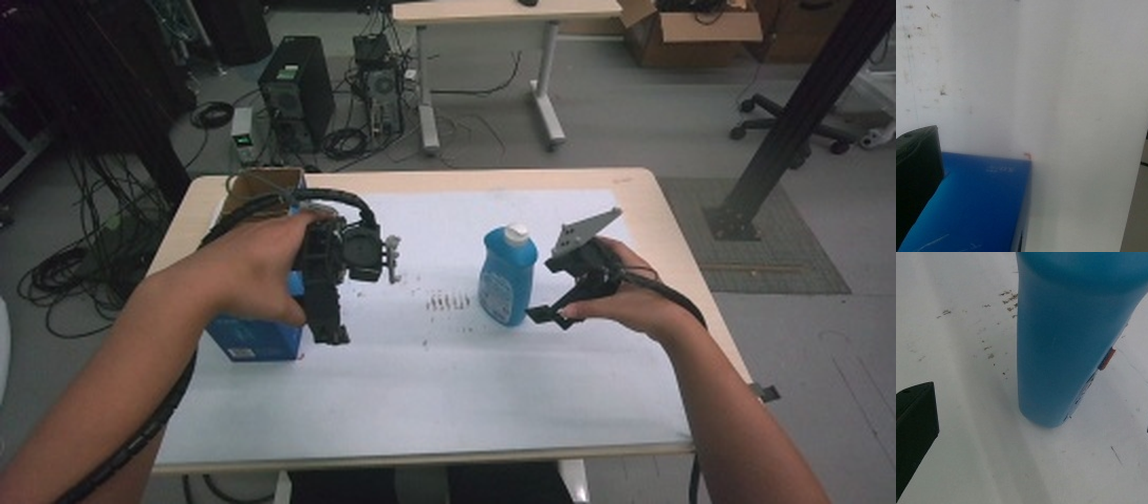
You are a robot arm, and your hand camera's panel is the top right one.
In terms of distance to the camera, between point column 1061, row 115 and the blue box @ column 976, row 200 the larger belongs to point column 1061, row 115.
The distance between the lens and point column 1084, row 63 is 25.7 centimetres.
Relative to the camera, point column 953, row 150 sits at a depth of 32.1 centimetres.
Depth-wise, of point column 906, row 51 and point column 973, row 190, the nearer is point column 973, row 190.
